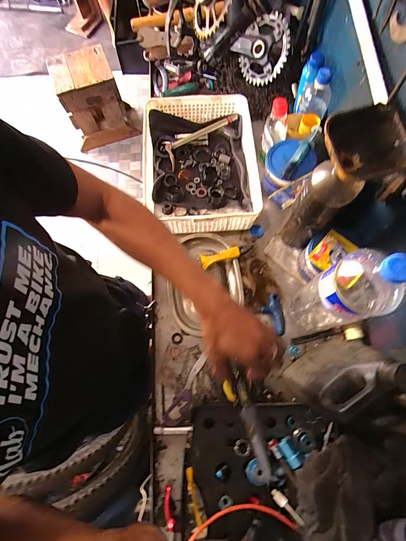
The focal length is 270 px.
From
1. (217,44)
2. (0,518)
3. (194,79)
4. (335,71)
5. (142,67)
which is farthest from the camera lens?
(142,67)

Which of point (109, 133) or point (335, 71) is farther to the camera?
point (109, 133)

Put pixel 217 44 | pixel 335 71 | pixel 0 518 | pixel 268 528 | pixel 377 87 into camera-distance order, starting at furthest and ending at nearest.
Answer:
pixel 335 71 > pixel 217 44 > pixel 377 87 > pixel 268 528 > pixel 0 518

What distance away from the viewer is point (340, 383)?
40.5 centimetres

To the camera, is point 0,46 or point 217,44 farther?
point 0,46

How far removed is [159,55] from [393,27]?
588mm

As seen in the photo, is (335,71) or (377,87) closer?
(377,87)

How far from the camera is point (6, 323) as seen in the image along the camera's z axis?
22.7 cm

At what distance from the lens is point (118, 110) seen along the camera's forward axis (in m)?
1.628

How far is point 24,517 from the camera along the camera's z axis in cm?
32.2

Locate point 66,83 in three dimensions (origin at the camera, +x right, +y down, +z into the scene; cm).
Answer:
(-68.8, -94.3, 138.0)

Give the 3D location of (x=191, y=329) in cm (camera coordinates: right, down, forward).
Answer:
(-2.3, 12.1, 56.1)

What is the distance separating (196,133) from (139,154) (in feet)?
3.760

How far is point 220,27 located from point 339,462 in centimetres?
73.8

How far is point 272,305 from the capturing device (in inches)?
22.72

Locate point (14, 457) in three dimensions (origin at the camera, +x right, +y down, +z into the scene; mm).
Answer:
(-162, 161, 236)

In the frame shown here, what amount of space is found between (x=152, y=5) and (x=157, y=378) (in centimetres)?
98.9

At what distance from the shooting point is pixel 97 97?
4.596ft

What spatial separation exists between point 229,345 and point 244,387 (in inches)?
3.65

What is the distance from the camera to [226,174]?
66.7 cm

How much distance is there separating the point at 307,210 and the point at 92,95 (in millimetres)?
1419

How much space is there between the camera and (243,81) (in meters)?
0.728

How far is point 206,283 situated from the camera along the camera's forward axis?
1.290 ft
